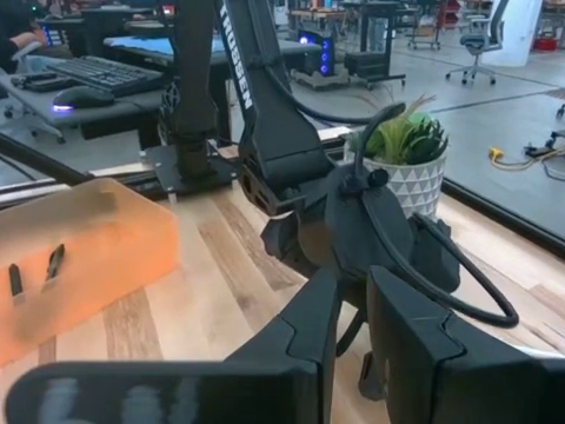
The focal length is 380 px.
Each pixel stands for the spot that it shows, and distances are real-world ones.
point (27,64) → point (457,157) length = 3.3 m
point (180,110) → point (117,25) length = 2.8 m
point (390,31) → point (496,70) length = 1.8 m
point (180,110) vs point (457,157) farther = point (457,157)
